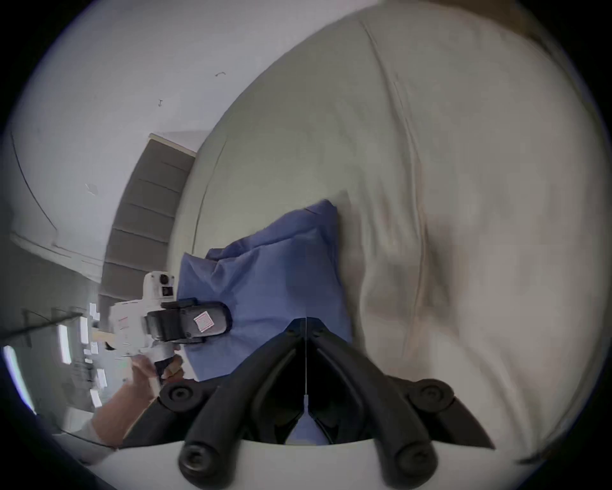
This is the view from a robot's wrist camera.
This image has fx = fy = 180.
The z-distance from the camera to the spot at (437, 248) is 10 cm.
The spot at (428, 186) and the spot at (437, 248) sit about 5 cm from each other.
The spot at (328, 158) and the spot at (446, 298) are 17 cm apart.
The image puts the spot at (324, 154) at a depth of 19 cm.
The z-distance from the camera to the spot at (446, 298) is 9 cm.
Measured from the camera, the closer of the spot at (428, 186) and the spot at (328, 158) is the spot at (428, 186).
